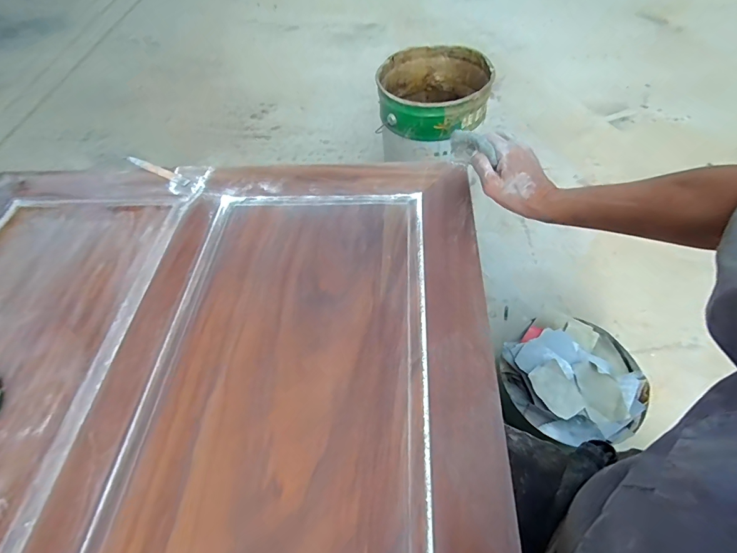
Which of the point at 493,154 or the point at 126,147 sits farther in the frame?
the point at 126,147

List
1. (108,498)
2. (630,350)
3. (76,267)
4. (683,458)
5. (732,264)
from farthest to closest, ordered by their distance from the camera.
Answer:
(630,350) > (76,267) > (108,498) > (732,264) > (683,458)

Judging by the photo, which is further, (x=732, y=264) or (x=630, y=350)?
(x=630, y=350)

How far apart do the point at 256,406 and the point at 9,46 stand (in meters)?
2.494

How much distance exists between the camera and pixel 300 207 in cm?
60.3

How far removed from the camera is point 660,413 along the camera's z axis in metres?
0.797

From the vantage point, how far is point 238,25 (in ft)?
6.889

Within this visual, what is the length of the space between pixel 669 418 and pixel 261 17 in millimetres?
2534

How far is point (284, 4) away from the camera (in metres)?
2.106

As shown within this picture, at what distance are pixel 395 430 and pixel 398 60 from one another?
3.154ft

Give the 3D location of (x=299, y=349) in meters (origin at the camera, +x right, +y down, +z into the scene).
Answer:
(-0.084, 0.089, 0.457)

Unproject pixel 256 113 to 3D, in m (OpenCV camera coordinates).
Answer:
(-0.455, -0.660, 1.511)

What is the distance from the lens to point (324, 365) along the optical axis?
1.461 ft

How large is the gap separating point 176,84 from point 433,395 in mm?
1896

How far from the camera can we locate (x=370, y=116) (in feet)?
4.617

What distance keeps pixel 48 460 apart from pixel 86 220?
37.8 cm

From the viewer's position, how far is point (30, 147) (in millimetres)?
1399

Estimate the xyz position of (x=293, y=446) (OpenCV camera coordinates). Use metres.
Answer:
(-0.080, 0.181, 0.397)

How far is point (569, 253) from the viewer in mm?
973

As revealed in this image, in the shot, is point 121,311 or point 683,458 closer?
point 683,458

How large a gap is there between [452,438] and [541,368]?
1.410 feet

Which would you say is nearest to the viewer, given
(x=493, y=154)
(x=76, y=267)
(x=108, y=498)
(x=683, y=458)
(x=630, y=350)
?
(x=683, y=458)

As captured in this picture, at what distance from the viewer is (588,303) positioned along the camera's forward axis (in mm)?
928
